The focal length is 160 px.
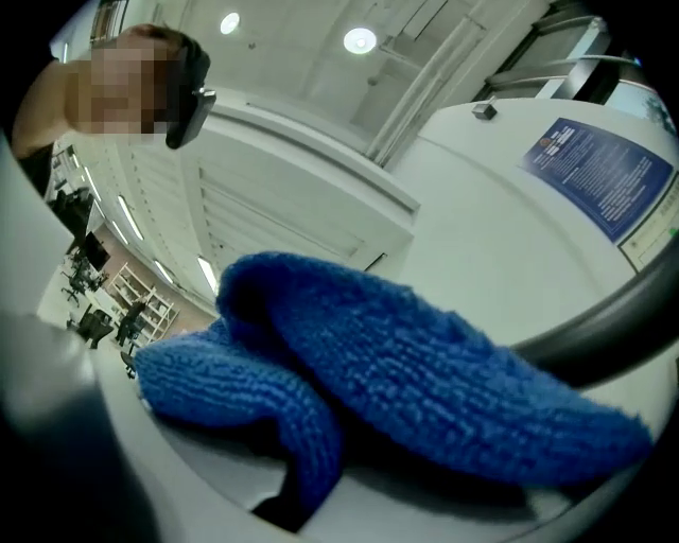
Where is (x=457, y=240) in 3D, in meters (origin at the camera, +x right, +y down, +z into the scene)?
(0.480, -0.123, 0.565)

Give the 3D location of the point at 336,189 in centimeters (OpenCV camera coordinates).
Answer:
(-1.9, -43.9, 81.4)

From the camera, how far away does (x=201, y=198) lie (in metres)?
1.333

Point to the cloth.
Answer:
(403, 371)

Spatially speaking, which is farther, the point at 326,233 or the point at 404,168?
the point at 404,168

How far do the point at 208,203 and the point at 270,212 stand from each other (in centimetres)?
83.1

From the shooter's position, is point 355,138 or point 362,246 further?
point 355,138

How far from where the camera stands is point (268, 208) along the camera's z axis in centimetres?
130.2

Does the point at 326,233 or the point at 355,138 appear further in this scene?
the point at 355,138

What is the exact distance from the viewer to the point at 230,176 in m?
1.113

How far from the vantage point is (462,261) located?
1.669 ft

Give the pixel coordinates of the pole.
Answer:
[605,331]

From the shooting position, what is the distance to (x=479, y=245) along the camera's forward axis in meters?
0.457

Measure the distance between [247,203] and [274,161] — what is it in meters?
0.736

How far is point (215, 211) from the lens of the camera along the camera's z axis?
4.798 feet

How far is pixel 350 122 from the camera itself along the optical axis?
202.0 centimetres

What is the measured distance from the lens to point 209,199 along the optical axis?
4.431 feet

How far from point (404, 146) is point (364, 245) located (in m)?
1.926

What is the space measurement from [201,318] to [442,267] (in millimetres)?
5688
